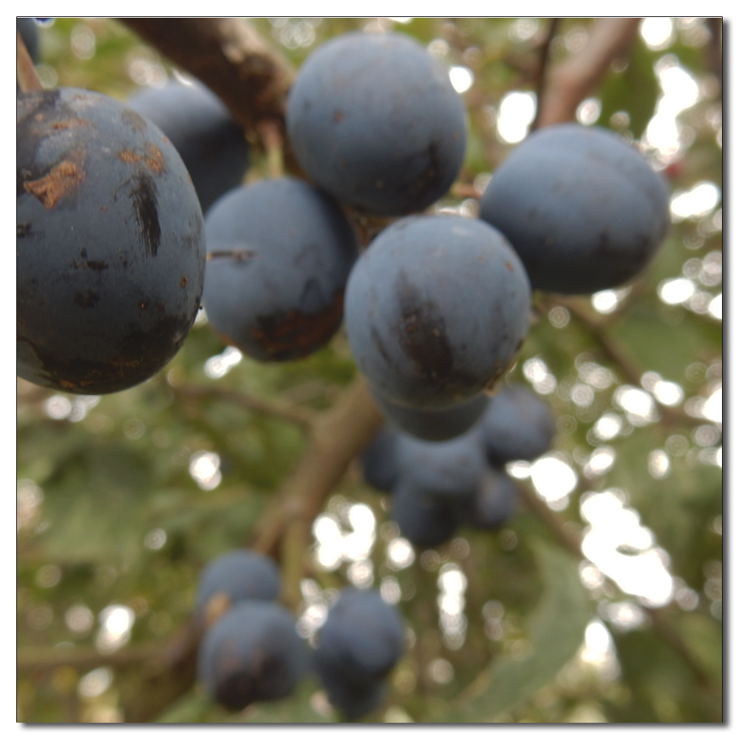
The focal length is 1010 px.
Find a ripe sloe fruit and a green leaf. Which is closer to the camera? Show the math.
Ripe sloe fruit: pixel (102, 243), depth ≈ 4.8 cm
Green leaf: pixel (543, 637), depth ≈ 9.2 cm
Comparison: 4.8 < 9.2
Closer: ripe sloe fruit
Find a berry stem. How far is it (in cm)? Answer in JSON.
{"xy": [25, 68], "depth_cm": 5.0}
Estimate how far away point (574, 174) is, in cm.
6.8
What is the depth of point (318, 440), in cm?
11.2
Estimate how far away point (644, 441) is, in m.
0.125
